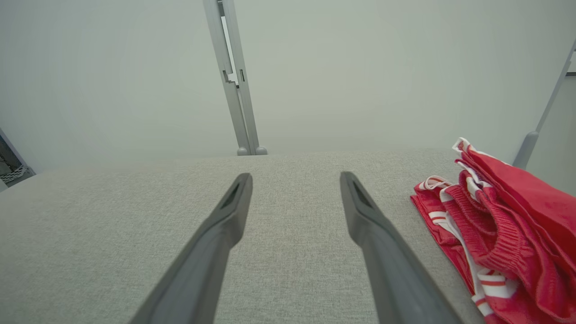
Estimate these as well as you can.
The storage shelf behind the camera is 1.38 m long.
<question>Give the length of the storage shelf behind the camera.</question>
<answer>1.38 m</answer>
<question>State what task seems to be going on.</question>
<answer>The gripper seems to be getting ready to handle or fold a piece of clothing.</answer>
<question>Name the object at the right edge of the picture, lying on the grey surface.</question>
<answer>It is a crumpled red garment with white stripes.</answer>
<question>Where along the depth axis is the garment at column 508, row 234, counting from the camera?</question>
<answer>about 16.0 cm</answer>
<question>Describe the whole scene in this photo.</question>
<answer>Two dark gripper fingers reach out over a flat, light grey textured surface. A crumpled red garment with white stripes lies at the right, partly cut off by the frame. Behind the surface are a pale wall and grey metal posts.</answer>
